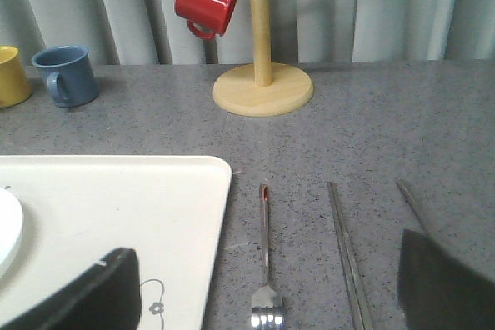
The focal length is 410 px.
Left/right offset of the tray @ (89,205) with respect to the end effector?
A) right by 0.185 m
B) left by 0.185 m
B
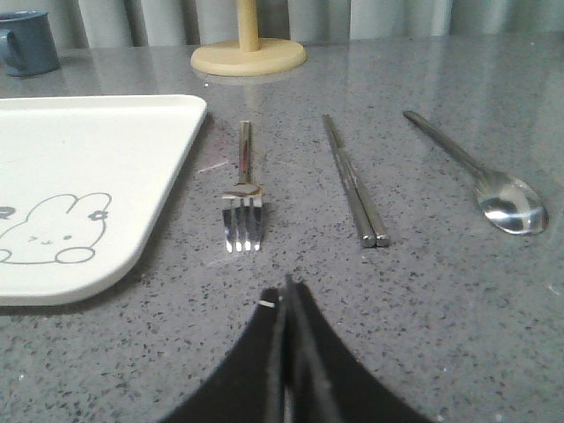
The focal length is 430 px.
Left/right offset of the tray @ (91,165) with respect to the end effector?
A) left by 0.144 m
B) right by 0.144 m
A
